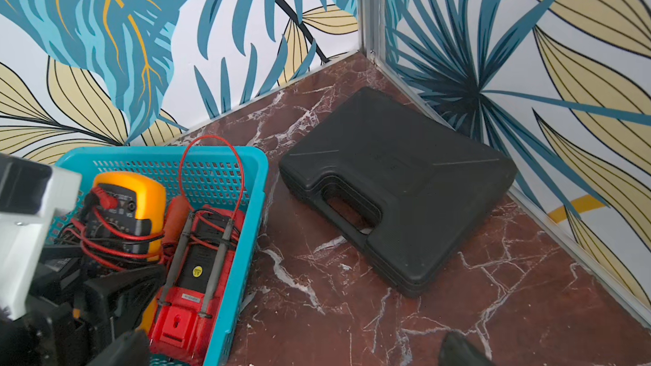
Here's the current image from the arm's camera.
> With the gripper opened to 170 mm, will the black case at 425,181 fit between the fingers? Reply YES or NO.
NO.
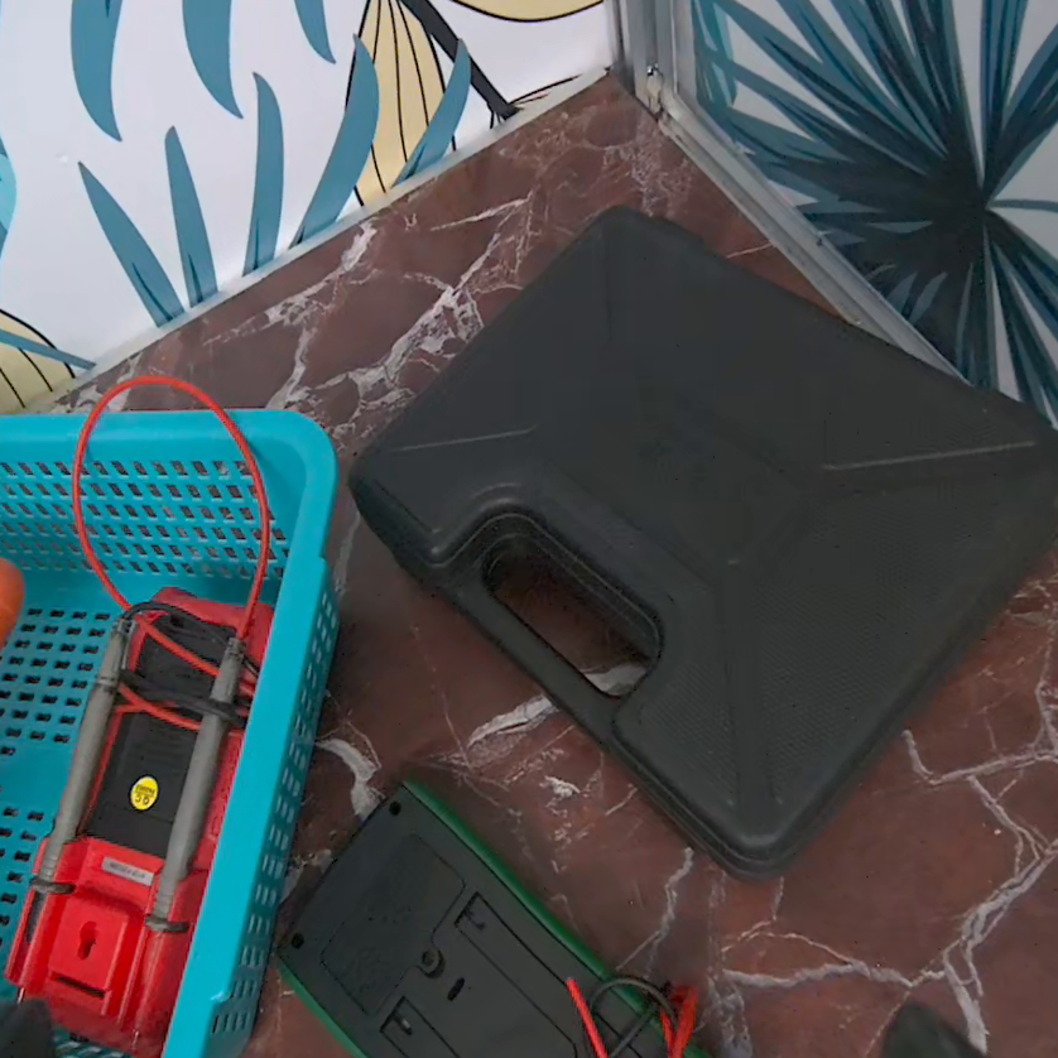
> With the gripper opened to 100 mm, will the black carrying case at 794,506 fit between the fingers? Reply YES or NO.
NO.
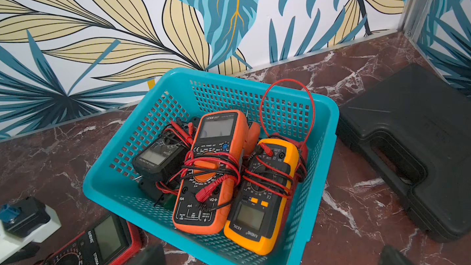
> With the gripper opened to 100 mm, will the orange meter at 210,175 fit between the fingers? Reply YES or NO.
YES.
